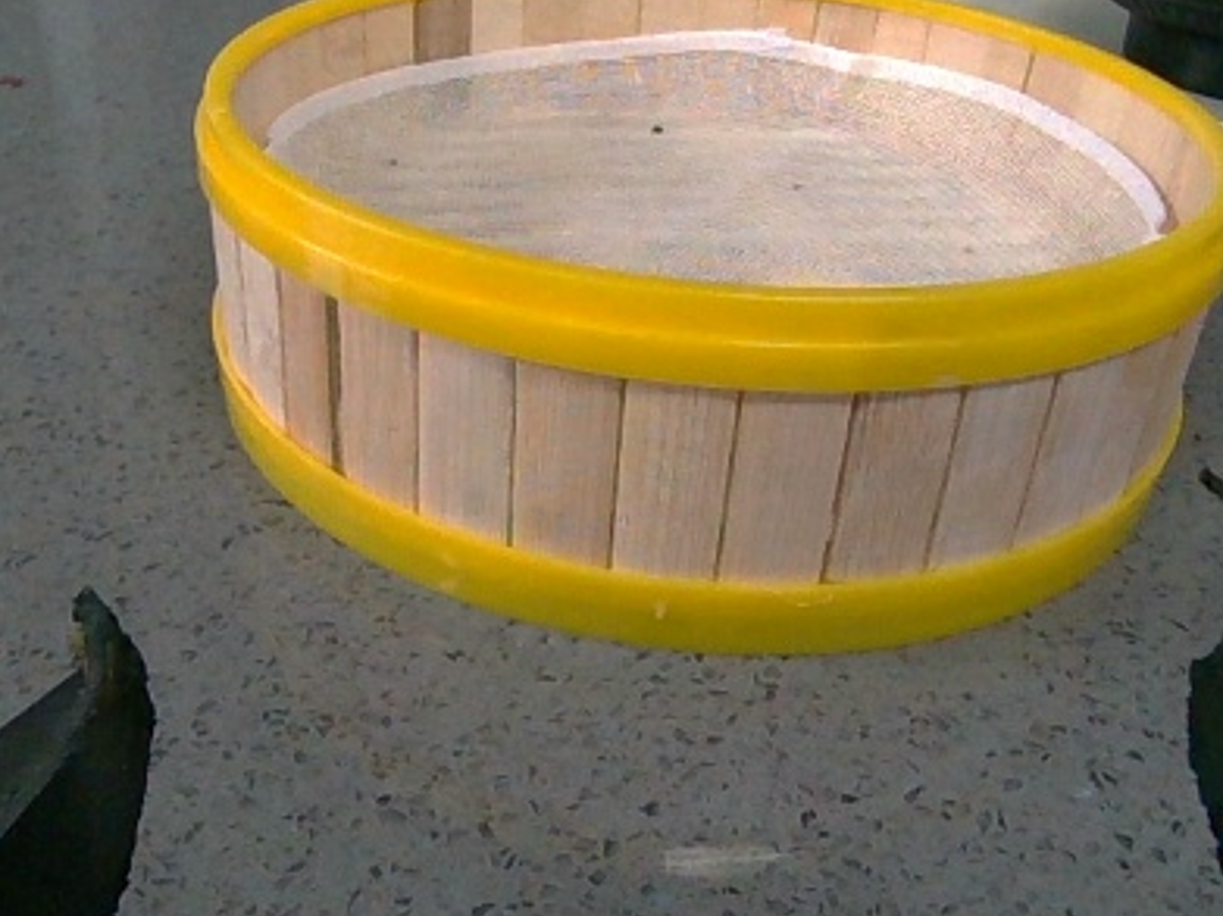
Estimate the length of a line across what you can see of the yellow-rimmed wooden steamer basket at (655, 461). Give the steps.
Actual size ~ 17.5 cm
Edges: (219, 266), (1188, 351)
Size in the image = sqrt((1188 - 219)**2 + (351 - 266)**2) = 973 px
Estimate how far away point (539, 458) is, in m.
0.199
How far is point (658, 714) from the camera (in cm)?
20.0
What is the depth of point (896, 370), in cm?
18.4
